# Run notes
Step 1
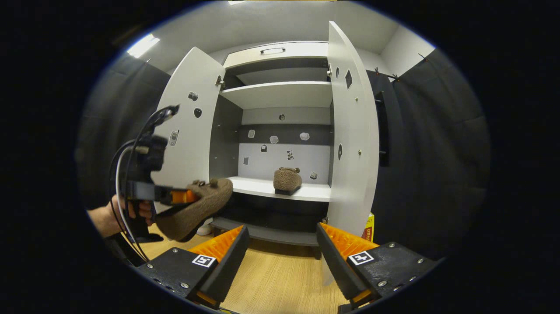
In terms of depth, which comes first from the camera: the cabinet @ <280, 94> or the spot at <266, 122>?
cabinet @ <280, 94>
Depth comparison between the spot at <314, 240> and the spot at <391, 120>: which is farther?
spot at <391, 120>
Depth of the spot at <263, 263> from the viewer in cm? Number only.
38.9
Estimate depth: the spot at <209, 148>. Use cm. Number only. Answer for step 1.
50.2
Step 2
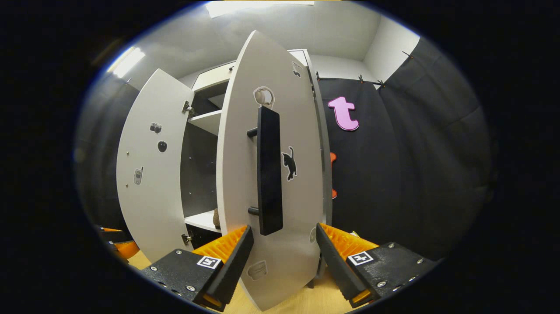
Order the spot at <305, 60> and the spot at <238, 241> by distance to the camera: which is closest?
spot at <238, 241>
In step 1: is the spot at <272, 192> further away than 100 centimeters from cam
no
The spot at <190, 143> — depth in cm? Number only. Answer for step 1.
39.7
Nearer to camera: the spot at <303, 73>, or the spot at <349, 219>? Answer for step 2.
spot at <303, 73>
